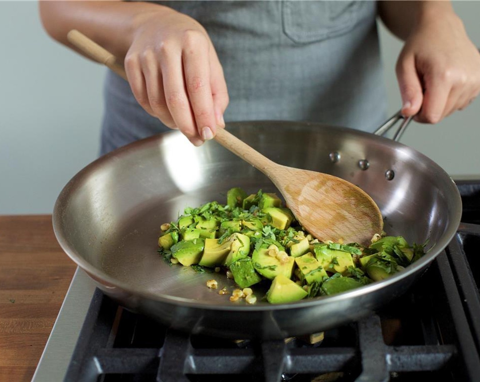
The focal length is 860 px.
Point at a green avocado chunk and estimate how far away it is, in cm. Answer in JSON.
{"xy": [271, 264], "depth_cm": 59.3}
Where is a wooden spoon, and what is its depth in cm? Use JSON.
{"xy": [295, 186], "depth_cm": 67.1}
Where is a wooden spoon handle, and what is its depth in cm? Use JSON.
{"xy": [221, 133], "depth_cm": 67.6}
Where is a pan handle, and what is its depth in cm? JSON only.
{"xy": [392, 123], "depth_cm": 72.6}
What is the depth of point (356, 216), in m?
0.659
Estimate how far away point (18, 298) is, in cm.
61.6
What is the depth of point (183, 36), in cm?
62.6
